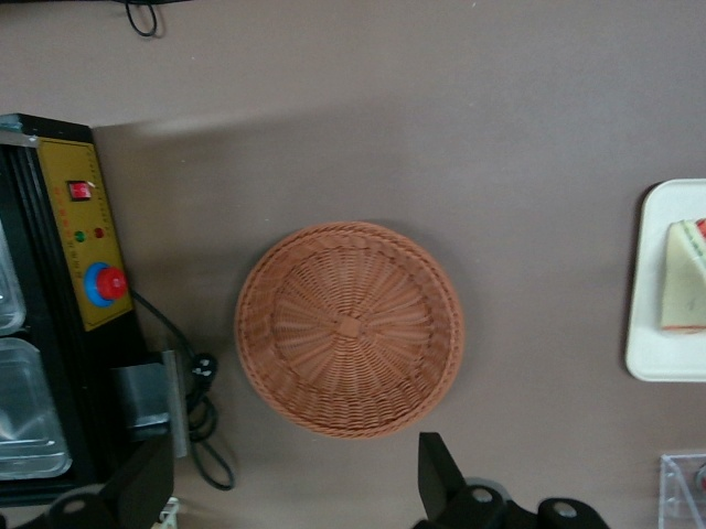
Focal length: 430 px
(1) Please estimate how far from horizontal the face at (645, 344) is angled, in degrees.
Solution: 1
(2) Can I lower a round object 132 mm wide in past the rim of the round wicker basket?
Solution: yep
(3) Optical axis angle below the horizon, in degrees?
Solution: 78
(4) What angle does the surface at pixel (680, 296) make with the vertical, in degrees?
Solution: 86
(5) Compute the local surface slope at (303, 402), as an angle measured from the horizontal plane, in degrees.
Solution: 49
